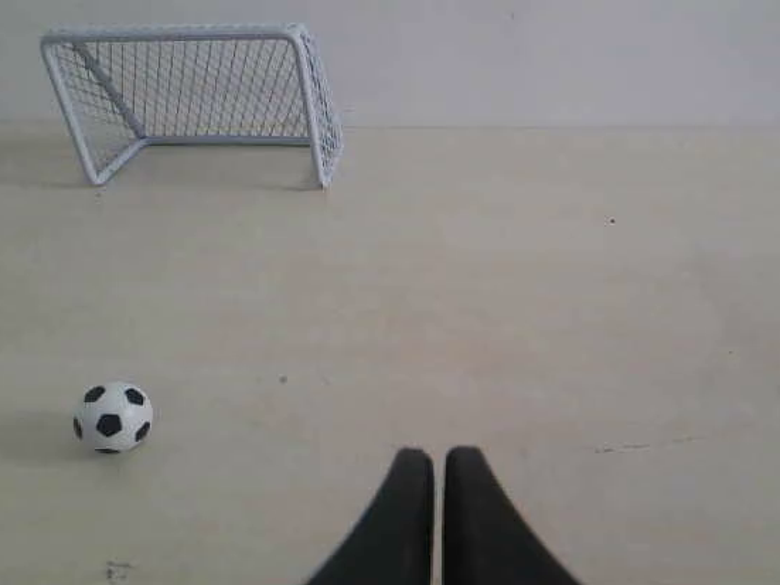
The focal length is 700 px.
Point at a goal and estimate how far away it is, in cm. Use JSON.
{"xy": [193, 99], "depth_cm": 65.9}
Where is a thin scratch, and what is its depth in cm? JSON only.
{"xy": [639, 446], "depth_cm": 34.3}
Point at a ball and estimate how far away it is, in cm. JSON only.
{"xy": [113, 417], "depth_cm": 33.1}
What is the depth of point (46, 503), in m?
0.328
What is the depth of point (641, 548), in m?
0.297
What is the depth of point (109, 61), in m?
0.606
